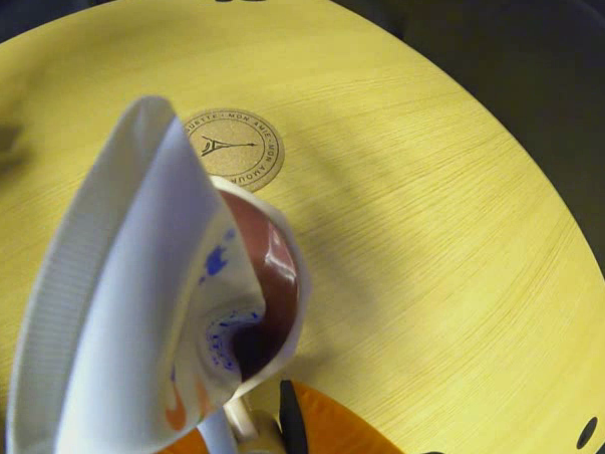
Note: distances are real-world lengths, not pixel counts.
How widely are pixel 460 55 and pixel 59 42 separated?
512mm

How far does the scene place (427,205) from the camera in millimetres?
228

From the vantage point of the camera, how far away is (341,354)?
0.559 ft

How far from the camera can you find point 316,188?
21.8 centimetres

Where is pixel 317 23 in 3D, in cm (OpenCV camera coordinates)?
(3.2, -30.0, 34.1)

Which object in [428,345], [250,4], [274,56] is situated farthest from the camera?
[250,4]

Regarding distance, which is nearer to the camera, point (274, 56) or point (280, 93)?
point (280, 93)

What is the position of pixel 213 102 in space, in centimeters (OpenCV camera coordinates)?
(-7.0, -11.8, 24.2)

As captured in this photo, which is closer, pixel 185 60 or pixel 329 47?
pixel 185 60

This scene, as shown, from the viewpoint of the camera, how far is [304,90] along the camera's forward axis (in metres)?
0.27

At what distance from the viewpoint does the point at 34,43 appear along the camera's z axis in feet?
0.90

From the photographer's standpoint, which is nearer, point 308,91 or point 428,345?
point 428,345

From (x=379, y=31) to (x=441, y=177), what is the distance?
0.28 meters

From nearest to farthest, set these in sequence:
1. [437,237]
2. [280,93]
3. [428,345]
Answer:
[428,345] → [437,237] → [280,93]

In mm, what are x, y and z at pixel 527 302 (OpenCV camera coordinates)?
(186, 64, 207)

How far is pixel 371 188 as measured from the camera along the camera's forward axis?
226mm

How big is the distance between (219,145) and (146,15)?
32.3 cm

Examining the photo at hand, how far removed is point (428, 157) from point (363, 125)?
62 millimetres

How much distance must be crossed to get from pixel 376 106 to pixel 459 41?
159mm

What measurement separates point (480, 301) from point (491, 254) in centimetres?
4.5

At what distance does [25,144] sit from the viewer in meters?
0.20

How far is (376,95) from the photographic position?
0.28 metres

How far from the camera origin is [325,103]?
26.0 cm
